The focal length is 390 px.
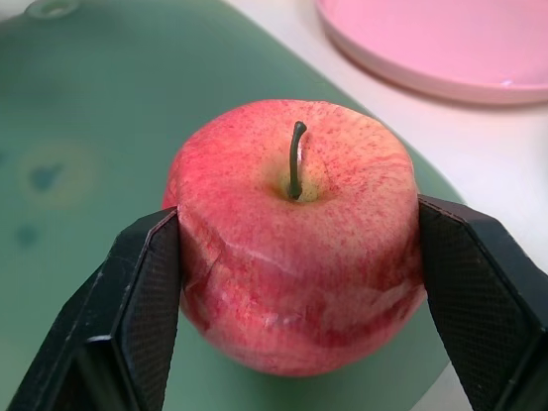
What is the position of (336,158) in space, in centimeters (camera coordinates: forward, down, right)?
(9.7, -1.1, 1.5)

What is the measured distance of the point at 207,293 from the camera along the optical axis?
0.273ft

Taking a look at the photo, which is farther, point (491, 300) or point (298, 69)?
point (298, 69)

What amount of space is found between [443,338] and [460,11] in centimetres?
26.9

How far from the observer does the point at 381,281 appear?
8.1cm

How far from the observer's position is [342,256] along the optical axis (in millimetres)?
77

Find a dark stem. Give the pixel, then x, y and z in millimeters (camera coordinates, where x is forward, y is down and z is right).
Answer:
(294, 162), at (95, -10, 5)

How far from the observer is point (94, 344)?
5.7 cm

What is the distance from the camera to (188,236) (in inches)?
3.38

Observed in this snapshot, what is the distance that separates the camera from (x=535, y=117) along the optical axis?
0.216 m

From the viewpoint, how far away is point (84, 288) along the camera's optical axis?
63 millimetres

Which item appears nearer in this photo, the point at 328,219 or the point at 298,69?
the point at 328,219

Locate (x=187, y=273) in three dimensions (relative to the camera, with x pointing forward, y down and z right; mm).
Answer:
(87, 15, -19)

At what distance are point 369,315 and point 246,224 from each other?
0.031 meters

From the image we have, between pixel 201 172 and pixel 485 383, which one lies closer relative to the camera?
pixel 485 383

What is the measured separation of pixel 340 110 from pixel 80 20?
0.803 feet

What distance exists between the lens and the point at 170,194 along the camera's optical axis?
0.095 metres

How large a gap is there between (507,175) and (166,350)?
18.1 cm
